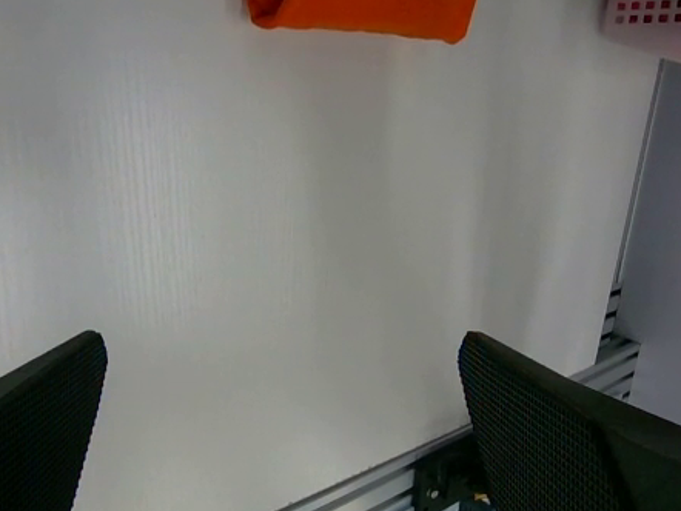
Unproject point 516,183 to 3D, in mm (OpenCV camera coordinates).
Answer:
(156, -64, 554)

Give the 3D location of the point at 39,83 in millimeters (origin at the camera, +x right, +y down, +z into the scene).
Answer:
(-147, -84, 284)

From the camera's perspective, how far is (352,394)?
49.1 cm

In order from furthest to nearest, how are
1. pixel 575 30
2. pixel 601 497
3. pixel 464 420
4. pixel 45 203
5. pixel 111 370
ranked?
pixel 464 420, pixel 575 30, pixel 111 370, pixel 45 203, pixel 601 497

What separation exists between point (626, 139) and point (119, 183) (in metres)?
0.539

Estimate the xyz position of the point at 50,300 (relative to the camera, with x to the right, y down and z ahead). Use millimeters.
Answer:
(-157, 24, 314)

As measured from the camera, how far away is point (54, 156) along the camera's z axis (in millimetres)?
298

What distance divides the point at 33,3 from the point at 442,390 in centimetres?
45.2

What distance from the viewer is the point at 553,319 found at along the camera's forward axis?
0.665 meters

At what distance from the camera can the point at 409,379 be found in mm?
533

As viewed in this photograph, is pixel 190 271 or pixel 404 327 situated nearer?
pixel 190 271

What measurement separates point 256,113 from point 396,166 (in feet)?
0.422

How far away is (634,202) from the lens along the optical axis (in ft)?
2.448

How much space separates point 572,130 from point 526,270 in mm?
138

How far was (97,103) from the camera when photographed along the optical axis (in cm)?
30.4

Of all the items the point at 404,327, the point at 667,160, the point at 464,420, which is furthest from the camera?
the point at 667,160

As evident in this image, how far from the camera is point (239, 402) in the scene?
1.372 feet

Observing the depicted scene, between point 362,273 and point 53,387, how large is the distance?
35.7 cm

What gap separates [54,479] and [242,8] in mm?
295

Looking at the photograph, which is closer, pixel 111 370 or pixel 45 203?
pixel 45 203

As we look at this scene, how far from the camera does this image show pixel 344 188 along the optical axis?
427mm

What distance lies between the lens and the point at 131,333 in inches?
13.79

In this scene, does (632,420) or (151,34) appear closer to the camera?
(632,420)
